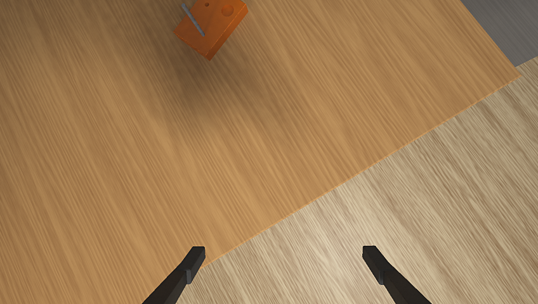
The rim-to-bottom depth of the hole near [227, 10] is 0.005 m.
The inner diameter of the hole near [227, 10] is 0.016 m.
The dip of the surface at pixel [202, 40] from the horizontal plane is 0 deg.
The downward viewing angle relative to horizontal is 82 deg.
